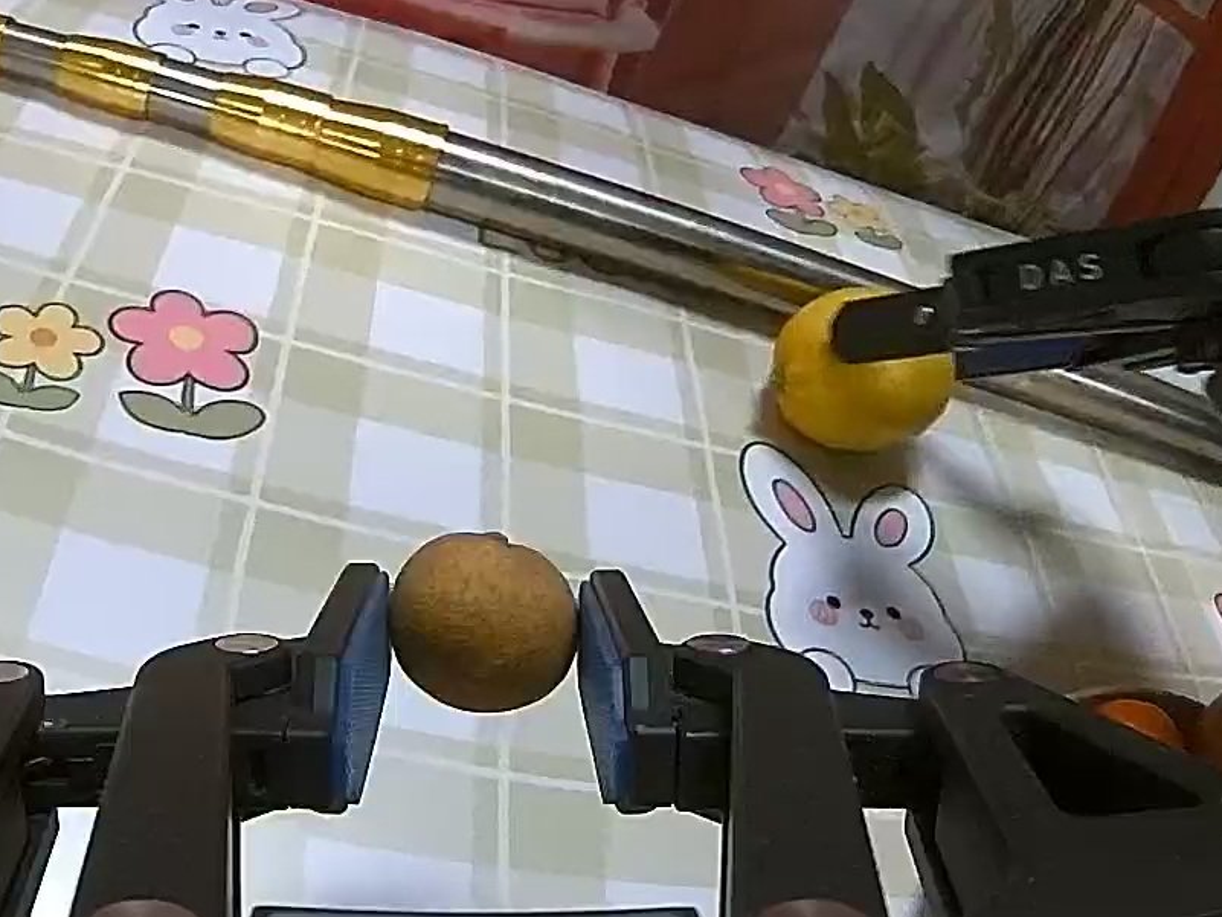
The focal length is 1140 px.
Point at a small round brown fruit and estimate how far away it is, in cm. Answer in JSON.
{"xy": [478, 609], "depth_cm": 13.3}
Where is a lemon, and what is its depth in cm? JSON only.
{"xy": [859, 409], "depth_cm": 32.9}
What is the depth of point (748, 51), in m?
0.709
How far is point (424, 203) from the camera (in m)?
0.379
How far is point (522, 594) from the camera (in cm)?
13.5
